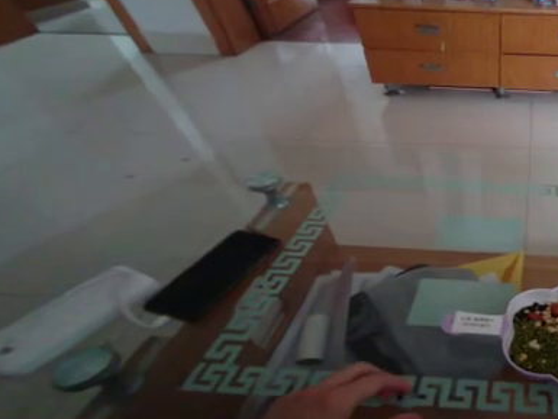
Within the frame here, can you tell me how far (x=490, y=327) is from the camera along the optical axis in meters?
0.445

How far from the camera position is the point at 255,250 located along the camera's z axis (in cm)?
70.5

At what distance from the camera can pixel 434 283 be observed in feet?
1.903

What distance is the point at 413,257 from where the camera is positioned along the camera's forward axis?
1.043m

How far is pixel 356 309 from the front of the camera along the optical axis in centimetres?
82.5

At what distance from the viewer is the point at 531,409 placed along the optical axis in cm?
40.6

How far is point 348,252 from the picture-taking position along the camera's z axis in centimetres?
112.7

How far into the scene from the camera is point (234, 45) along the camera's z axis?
283.3 cm

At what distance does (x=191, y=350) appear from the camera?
0.734 metres
